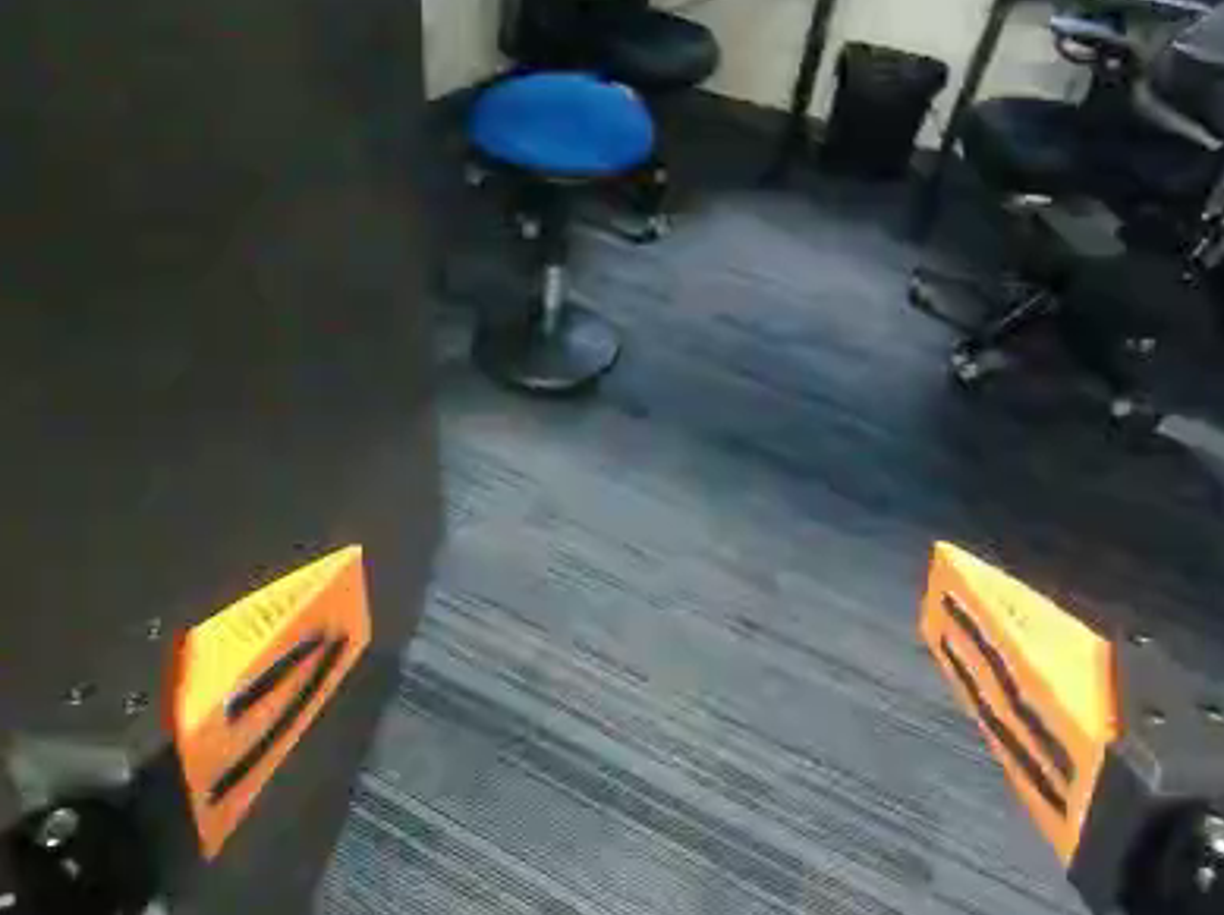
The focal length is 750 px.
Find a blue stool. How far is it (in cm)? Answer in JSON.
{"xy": [561, 130], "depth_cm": 129.3}
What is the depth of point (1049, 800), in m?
0.13
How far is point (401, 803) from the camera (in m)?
0.95
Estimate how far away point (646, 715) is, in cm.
107.3
